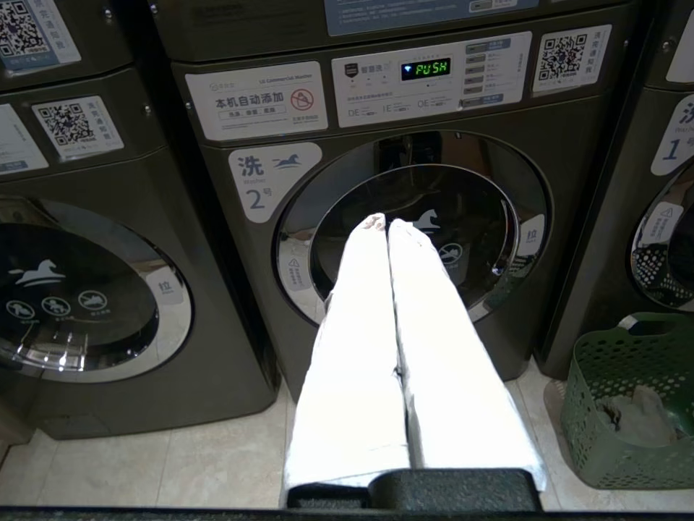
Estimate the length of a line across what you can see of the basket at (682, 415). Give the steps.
Actual span ≈ 41.2 cm
Edges: (682, 315), (682, 488)
Span in pixels = 488 - 315 = 173 px
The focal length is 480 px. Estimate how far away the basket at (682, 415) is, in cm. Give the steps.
Depth = focal length * actual span / span in pixels = 480 * 41.2 / 173 = 114.3 cm
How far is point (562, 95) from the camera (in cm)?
74.5
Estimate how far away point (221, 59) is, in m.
0.66
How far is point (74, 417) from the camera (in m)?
1.28
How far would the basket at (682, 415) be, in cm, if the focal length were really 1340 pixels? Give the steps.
Depth = focal length * actual span / span in pixels = 1340 * 41.2 / 173 = 319.1 cm
